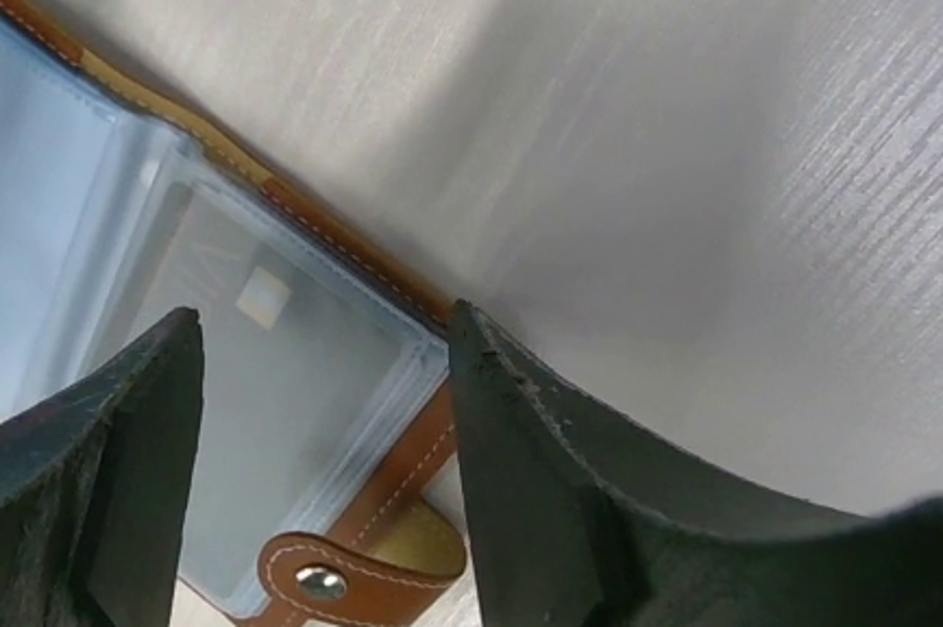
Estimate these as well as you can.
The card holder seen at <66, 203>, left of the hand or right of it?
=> left
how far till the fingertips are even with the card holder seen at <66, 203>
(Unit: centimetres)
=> around 3.3 cm
